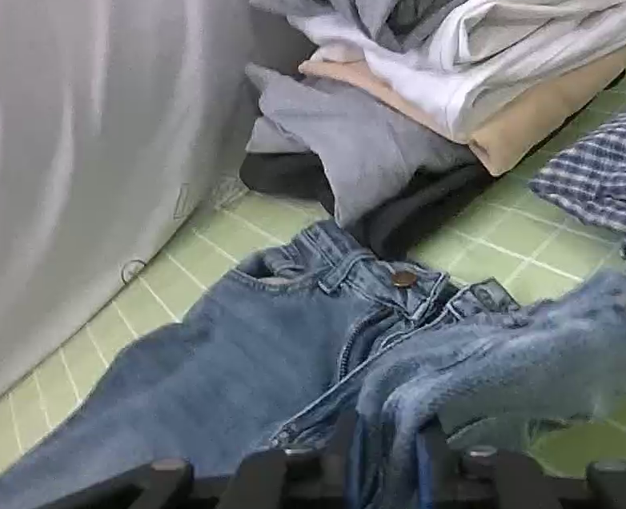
Given the spot at (305, 274) and the spot at (192, 216), return the one closer to the camera. -> The spot at (305, 274)
At what distance from the camera does the spot at (326, 250) appear? Report lengths in centimetres. -> 41.3cm
Compute the depth of the spot at (64, 264) in camera coordinates. Report lengths in centimetres. -> 55.5cm
Which object lies further away from the lens, the spot at (308, 46) or the spot at (487, 110)? -> The spot at (308, 46)
How far is the spot at (377, 11) from me, looking through this camera? Report lengths in centimetres. -> 34.9cm
Based on this photo, what's the distance between the spot at (377, 11) and the spot at (326, 250)? Report lengths in centimetres. -> 16.4cm
